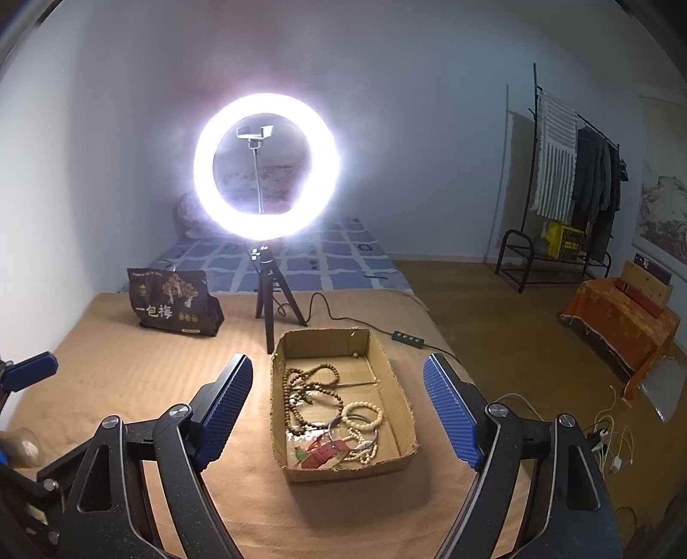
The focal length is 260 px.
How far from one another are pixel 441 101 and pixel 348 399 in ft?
6.284

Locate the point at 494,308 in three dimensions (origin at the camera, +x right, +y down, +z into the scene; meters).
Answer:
(0.905, 0.132, 1.336)

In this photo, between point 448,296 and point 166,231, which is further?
point 448,296

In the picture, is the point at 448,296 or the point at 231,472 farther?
the point at 448,296

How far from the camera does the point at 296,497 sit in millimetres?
248

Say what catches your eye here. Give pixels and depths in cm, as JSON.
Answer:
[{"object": "shallow cardboard box", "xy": [389, 374], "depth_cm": 39.0}, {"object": "switch", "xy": [408, 340], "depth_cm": 53.4}, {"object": "black printed bag", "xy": [172, 308], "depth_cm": 50.4}, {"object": "black tripod", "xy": [269, 297], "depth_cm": 50.0}]

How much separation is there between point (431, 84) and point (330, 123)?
2.578 feet

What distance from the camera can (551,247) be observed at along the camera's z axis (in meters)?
1.536

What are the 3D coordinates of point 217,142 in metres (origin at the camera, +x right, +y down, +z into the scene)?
(-0.212, -0.253, 0.382)

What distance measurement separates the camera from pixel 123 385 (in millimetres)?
351

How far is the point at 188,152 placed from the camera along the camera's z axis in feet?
3.793

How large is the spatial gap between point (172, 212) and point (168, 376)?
1003 mm

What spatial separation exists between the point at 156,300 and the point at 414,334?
1.957 feet

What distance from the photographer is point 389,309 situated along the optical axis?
672 millimetres

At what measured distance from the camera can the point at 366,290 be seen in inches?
29.80

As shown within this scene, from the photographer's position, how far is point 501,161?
1.623 m

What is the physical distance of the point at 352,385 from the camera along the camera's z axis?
1.389 feet

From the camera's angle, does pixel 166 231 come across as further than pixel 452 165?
No
